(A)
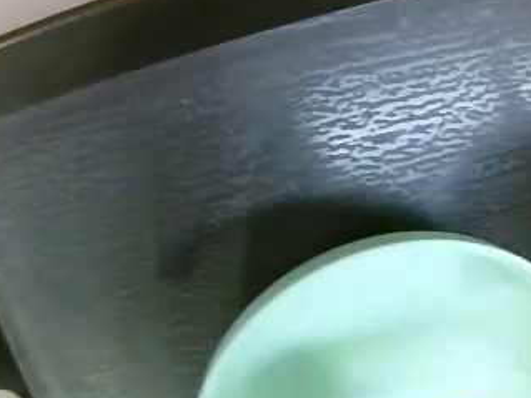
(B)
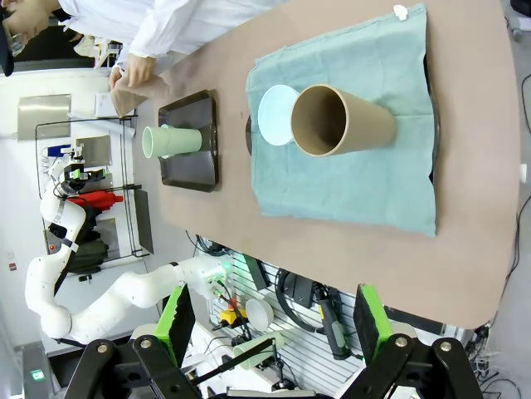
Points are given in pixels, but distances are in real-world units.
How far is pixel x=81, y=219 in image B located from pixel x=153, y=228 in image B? 121.9 inches
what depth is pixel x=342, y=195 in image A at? It's about 7.7 inches away.
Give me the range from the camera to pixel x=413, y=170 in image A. Looks like 7.8 inches.
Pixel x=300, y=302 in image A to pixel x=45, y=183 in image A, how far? Roughly 3.4 inches in a straight line.
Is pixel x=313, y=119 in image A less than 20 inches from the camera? yes
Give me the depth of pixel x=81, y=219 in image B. Maybe 36.2 inches.
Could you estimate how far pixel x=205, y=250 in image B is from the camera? Around 46.0 inches.
